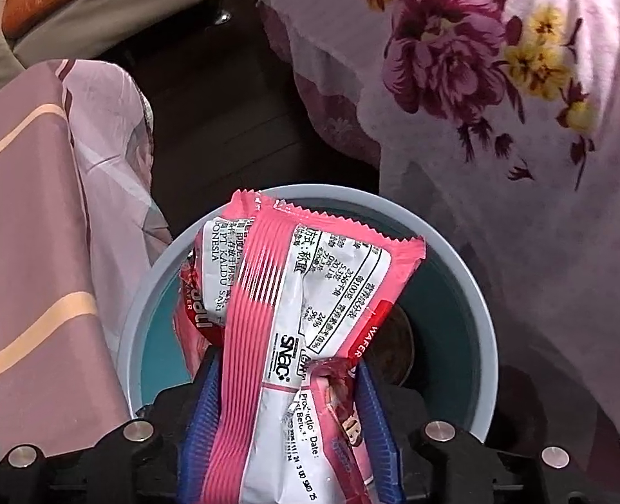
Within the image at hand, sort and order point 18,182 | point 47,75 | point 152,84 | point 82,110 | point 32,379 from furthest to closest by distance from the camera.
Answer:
point 152,84 > point 82,110 > point 47,75 > point 18,182 > point 32,379

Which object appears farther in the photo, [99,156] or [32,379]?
[99,156]

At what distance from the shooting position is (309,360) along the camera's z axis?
9.9 centimetres

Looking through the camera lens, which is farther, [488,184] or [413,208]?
[413,208]

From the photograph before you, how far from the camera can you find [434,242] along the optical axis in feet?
0.76

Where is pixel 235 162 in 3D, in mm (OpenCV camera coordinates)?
(-170, -209, 892)

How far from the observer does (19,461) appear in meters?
0.06

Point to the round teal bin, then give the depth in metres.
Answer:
(483, 332), 0.207 metres

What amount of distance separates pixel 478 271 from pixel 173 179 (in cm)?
77.4

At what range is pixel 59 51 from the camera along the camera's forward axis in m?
0.84

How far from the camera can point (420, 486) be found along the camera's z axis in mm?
64

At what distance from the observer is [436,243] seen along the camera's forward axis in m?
0.23

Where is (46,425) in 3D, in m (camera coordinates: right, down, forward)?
(-0.145, 0.096, 0.168)

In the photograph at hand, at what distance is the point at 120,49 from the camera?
101.6 cm

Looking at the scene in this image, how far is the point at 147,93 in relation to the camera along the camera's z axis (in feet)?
3.41

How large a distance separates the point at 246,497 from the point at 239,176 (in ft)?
2.73

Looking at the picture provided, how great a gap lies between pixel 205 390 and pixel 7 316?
20.2 centimetres

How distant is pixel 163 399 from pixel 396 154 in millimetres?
311
